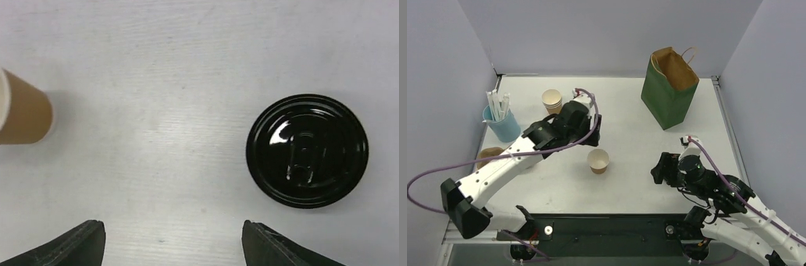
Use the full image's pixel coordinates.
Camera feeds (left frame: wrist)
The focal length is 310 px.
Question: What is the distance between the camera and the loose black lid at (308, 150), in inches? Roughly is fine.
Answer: About 10 in

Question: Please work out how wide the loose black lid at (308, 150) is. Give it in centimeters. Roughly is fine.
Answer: About 9 cm

